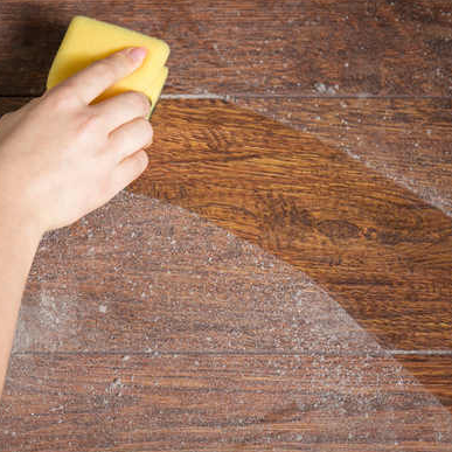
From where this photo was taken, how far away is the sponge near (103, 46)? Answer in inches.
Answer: 15.3 in
